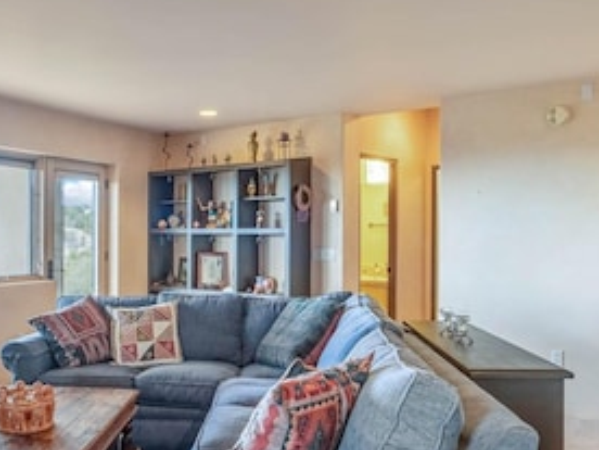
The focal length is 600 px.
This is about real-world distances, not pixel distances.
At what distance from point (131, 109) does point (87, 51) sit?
5.92 ft

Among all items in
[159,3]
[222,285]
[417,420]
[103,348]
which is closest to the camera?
[417,420]

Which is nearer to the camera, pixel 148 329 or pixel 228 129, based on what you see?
pixel 148 329

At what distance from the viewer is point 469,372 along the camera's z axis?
8.50 feet

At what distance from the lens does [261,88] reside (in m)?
4.68

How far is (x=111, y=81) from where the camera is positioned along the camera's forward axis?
14.1 feet

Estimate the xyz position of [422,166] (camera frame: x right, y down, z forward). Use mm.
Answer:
(1336, -668, 7082)

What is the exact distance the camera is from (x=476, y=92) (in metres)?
4.97

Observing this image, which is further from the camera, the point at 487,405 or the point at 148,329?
the point at 148,329

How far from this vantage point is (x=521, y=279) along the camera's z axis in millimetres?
4878

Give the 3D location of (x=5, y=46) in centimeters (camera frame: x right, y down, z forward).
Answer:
(-179, -108, 340)

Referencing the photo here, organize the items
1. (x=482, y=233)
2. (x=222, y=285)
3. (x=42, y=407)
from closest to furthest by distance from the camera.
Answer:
(x=42, y=407)
(x=482, y=233)
(x=222, y=285)

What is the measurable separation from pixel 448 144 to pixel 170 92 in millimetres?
2316

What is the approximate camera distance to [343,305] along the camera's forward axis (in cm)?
386

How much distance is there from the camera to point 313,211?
5.88 m

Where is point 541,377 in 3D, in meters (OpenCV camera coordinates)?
(0.95, 0.61, 2.58)

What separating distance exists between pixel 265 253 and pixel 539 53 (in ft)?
10.5

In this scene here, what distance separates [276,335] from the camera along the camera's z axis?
3.80 metres

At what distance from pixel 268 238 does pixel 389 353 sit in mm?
3934

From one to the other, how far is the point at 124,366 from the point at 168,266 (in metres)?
3.15

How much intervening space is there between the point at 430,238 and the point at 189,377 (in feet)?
13.9

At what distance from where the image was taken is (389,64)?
4.09 meters

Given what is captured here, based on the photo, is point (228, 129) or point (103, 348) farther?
point (228, 129)
